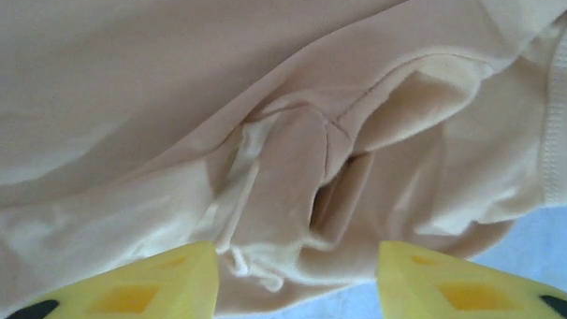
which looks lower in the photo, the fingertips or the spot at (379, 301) In the photo, the spot at (379, 301) appears lower than the fingertips.
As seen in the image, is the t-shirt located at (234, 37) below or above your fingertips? The t-shirt located at (234, 37) appears above the fingertips in the image.
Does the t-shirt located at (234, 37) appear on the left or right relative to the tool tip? From what I can see, left.
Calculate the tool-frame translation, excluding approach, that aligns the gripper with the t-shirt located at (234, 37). The gripper should go 2.7 cm left and 3.5 cm up.
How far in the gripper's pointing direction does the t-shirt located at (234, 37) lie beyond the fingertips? 9.3 cm forward.
